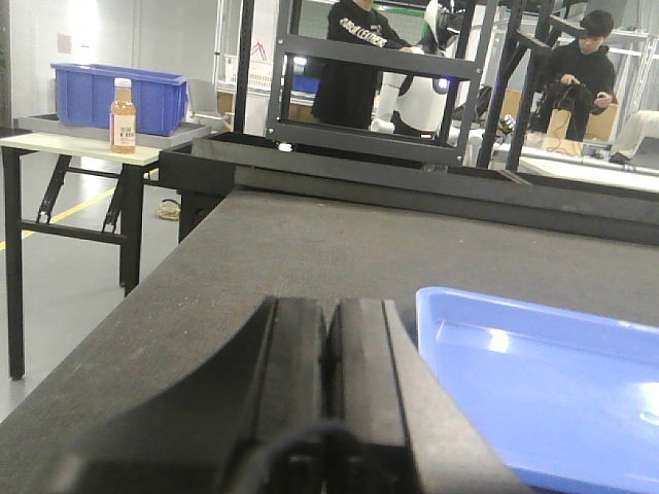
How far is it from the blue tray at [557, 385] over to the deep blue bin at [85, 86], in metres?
1.406 m.
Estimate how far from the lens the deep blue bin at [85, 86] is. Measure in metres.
1.433 m.
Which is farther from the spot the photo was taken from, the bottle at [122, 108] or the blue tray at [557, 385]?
The bottle.
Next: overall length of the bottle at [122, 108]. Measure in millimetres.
192 mm.
